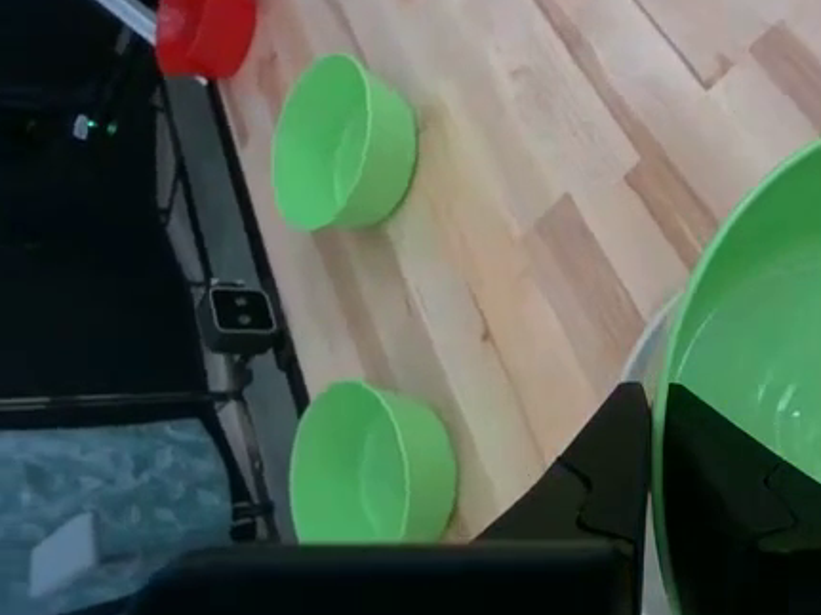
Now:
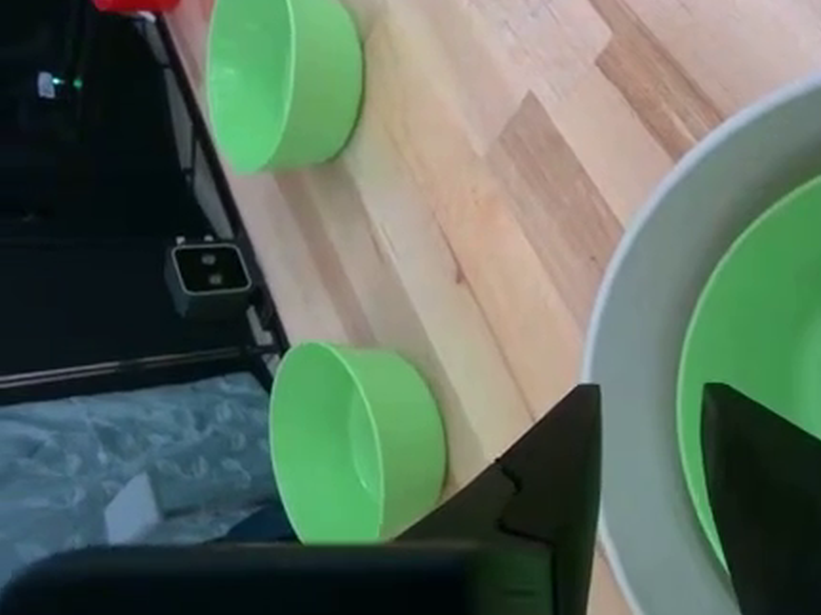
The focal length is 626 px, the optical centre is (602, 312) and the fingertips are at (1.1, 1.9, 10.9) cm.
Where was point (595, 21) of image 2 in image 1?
[625, 146]
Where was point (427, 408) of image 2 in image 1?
[444, 448]
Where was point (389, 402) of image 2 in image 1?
[415, 438]
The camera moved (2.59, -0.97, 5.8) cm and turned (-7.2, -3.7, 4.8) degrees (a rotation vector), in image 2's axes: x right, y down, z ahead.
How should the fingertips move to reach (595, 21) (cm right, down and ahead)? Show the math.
Same point in image 1: (625, 146)
Lens distortion: small
With the camera's turn undone = (625, 146) rotated by (7.2, 3.7, -4.8) degrees = (649, 54)
Disparity in x = 649 - 595 = 54 px
Pixels from centre = 649 - 602 = 47 px
Depth = (focal length * move right - pixels from centre * move ahead) / disparity = (626 * 2.59 - 47 * 5.8) / 54 = (1621.34 - 272.6) / 54 = 1348.74 / 54 = 25.0 cm
Right of the camera = (x - centre x) * depth / focal length = (595 - 602) * 25.0 / 626 = -0.3 cm
Down from the camera = (y - centre y) * depth / focal length = (21 - 312) * 25.0 / 626 = -11.6 cm
From the fingertips = (right, down, depth) - fingertips = (-0.3, -11.6, 25.0) - (1.1, 1.9, 10.9) = (-1.4, -13.5, 14.1) cm
Between the fingers? no
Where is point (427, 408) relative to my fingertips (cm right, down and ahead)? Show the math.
Same point in image 1: (444, 448)
Lens distortion: small
With the camera's turn undone = (444, 448) rotated by (7.2, 3.7, -4.8) degrees = (497, 377)
Disparity in x = 497 - 427 = 70 px
Pixels from centre = 497 - 602 = -105 px
Depth = (focal length * move right - pixels from centre * move ahead) / disparity = (626 * 2.59 - (-105) * 5.8) / 70 = (1621.34 - (-609)) / 70 = 2230.34 / 70 = 31.9 cm
Right of the camera = (x - centre x) * depth / focal length = (427 - 602) * 31.9 / 626 = -8.9 cm
Down from the camera = (y - centre y) * depth / focal length = (408 - 312) * 31.9 / 626 = 4.9 cm
From the fingertips = (right, down, depth) - fingertips = (-8.9, 4.9, 31.9) - (1.1, 1.9, 10.9) = (-10.0, 3.0, 21.0) cm
Between the fingers? no
